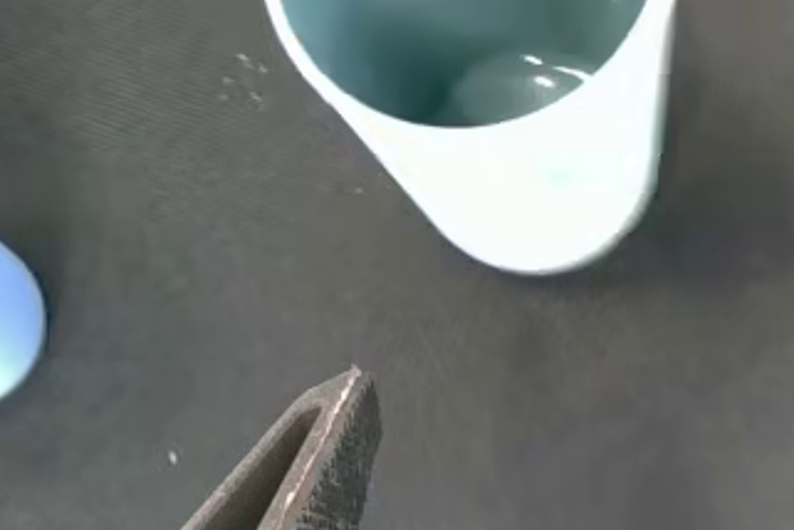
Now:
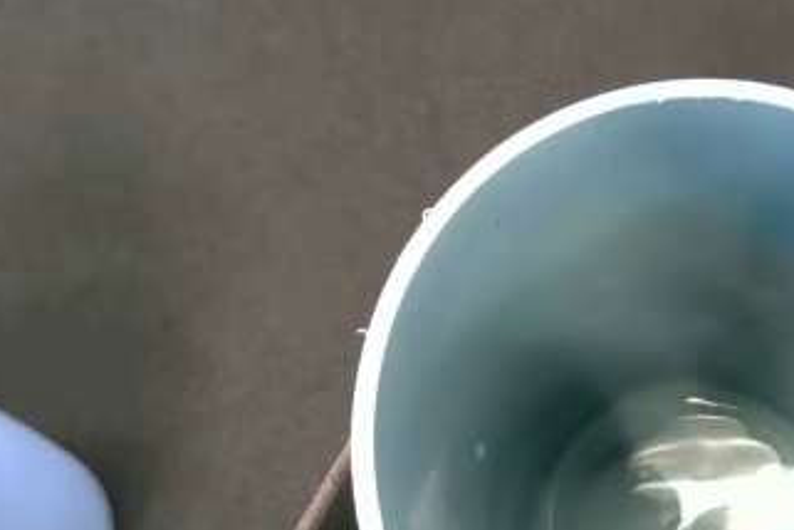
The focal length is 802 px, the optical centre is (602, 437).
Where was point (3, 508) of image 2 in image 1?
out of view
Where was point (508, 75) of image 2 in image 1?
out of view
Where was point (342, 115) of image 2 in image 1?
out of view
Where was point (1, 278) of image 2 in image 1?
out of view
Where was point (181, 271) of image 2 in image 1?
[33, 75]
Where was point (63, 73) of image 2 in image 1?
out of view
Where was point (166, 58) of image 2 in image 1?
out of view
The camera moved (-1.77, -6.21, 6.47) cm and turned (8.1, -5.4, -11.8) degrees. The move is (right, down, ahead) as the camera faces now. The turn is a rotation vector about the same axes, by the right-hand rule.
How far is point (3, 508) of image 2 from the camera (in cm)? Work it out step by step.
Match in image 1: out of view, so can't triangulate
Depth by eye ~ 15.6 cm
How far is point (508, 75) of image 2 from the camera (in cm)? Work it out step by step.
Match in image 1: out of view, so can't triangulate
Depth by eye ~ 20.6 cm
